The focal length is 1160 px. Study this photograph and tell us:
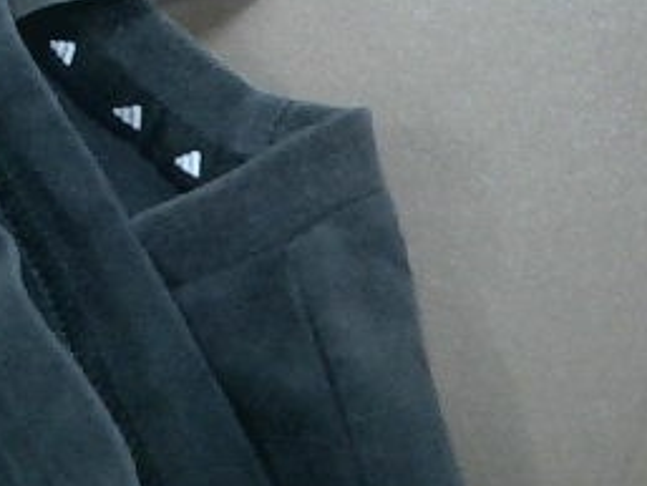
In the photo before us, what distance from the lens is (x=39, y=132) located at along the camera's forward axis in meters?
0.211

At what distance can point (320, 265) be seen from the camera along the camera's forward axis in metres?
0.186

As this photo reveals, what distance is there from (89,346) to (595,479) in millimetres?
83

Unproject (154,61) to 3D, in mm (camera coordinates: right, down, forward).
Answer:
(-32, -35, 220)

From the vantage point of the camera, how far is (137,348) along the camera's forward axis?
0.192 meters

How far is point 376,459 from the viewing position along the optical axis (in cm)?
17.5

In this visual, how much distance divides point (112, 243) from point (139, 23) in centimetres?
4.8

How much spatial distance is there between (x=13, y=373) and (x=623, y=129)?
109 millimetres

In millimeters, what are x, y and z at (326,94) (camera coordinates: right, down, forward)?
(0, -27, 214)

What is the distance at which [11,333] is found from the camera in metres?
0.194

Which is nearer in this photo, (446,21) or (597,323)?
(597,323)

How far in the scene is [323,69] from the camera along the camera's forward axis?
0.710 ft

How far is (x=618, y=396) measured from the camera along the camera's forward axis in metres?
0.179

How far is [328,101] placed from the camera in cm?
21.3

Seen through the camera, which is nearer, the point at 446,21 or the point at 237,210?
the point at 237,210

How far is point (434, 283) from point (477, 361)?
0.050 feet

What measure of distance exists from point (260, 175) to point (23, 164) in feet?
0.159

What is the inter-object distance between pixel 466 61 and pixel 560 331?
0.172 feet

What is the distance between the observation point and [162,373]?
190 millimetres

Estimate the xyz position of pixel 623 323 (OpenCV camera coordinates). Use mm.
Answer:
(45, 12, 184)

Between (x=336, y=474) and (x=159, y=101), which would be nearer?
(x=336, y=474)
